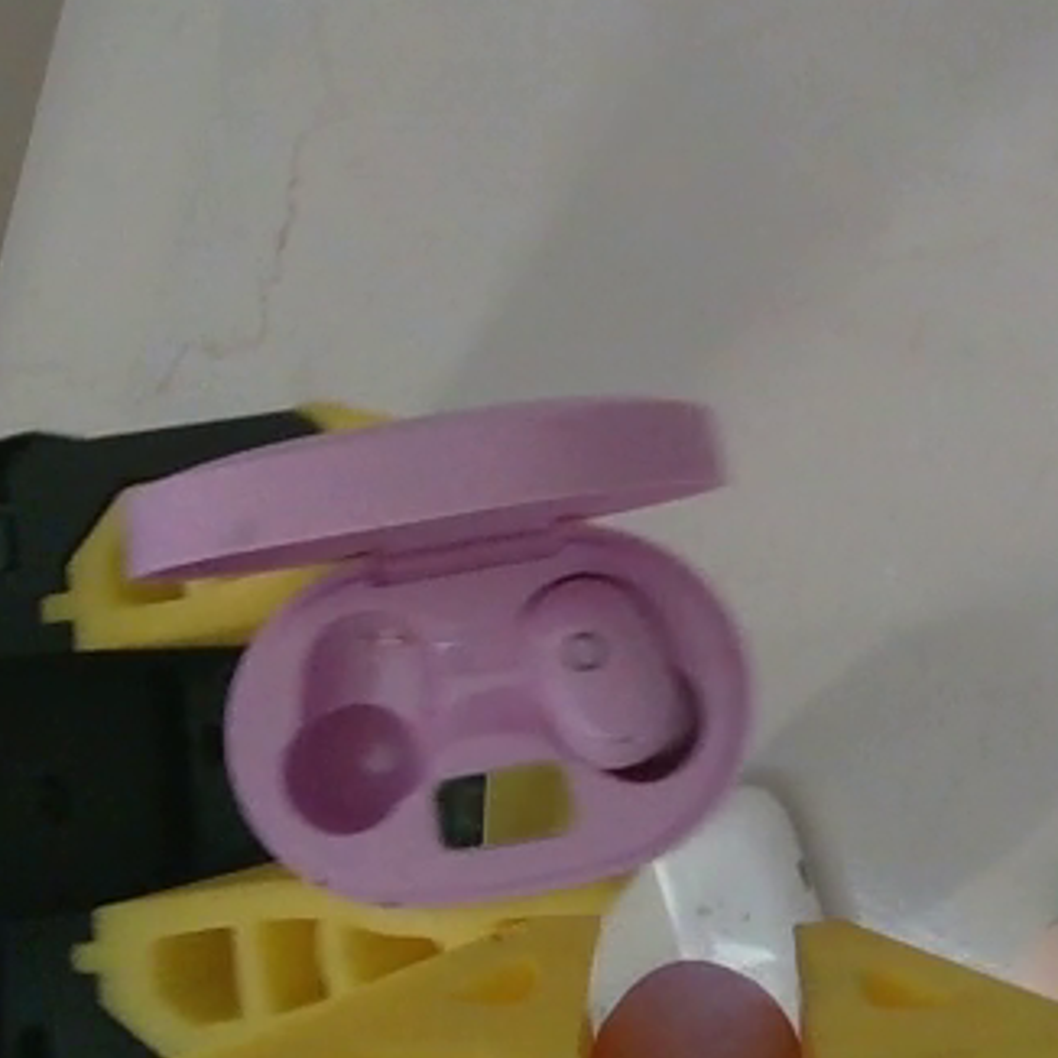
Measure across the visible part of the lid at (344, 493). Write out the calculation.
True span ≈ 5.5 cm
Edges: (127, 525), (715, 441)
Span in pixels = sqrt((715 - 127)^2 + (525 - 441)^2) = 594 px
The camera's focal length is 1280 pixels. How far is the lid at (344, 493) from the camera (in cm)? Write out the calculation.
Distance from the camera = focal length * true span / span in pixels = 1280 * 5.5 / 594 = 11.9 cm
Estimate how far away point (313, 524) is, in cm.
11.0
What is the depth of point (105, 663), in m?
0.176
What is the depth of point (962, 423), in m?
0.351
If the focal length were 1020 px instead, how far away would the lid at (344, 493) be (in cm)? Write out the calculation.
Distance from the camera = focal length * true span / span in pixels = 1020 * 5.5 / 594 = 9.4 cm
